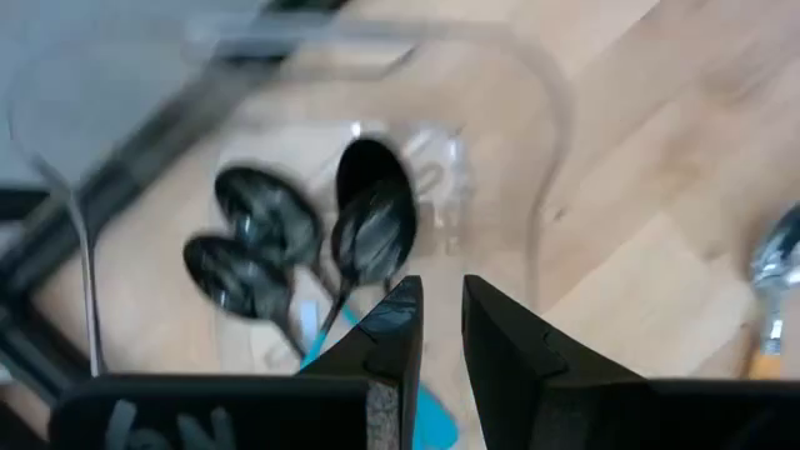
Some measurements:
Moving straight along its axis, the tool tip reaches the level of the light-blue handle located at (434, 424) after 9.2 cm.
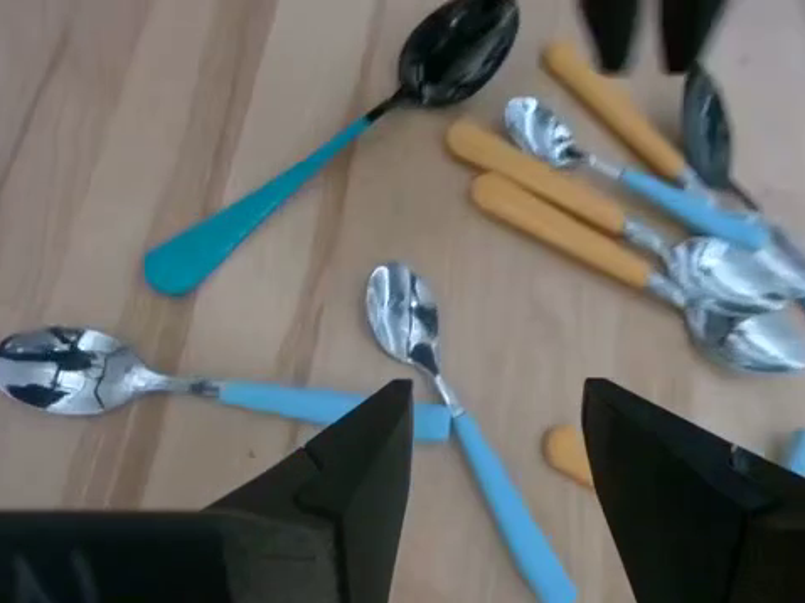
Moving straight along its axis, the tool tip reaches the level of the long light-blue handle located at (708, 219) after 18.8 cm.
